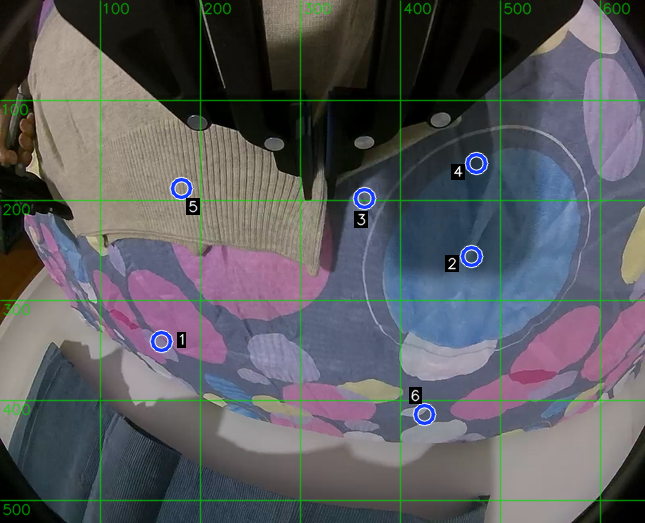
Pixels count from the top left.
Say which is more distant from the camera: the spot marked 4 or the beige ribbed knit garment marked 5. beige ribbed knit garment marked 5
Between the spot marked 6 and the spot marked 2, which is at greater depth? spot marked 6
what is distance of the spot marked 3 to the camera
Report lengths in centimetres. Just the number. 12.0
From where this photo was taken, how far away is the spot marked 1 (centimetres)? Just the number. 31.3
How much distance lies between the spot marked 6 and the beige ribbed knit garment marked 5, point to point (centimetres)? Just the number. 34.8
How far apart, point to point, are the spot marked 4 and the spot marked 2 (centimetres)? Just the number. 5.2
